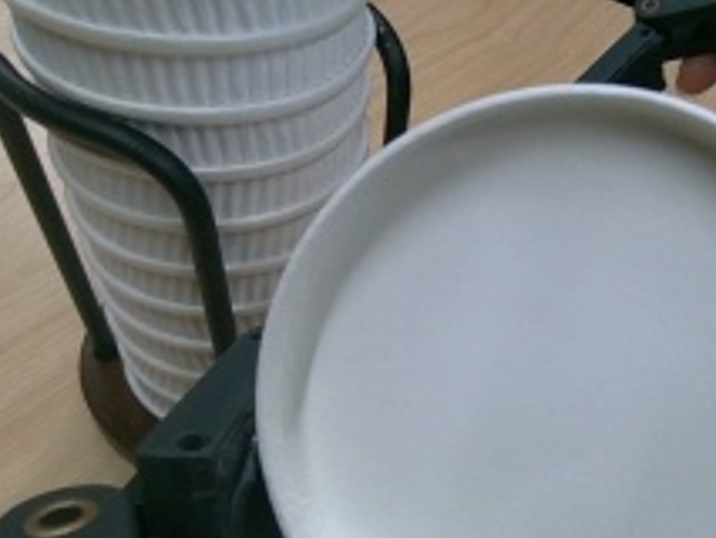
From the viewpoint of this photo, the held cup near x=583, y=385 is 7.2 cm away.
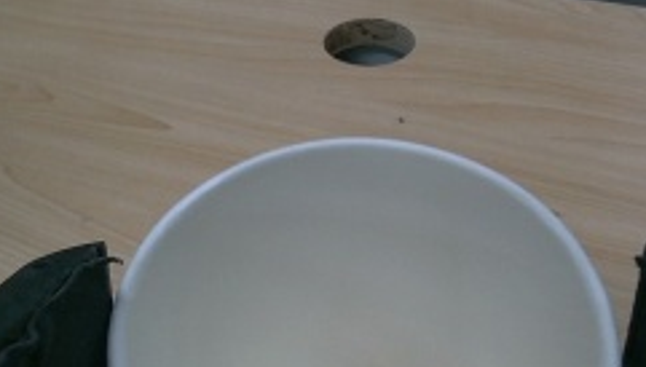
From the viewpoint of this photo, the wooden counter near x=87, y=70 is 31.7 cm away.
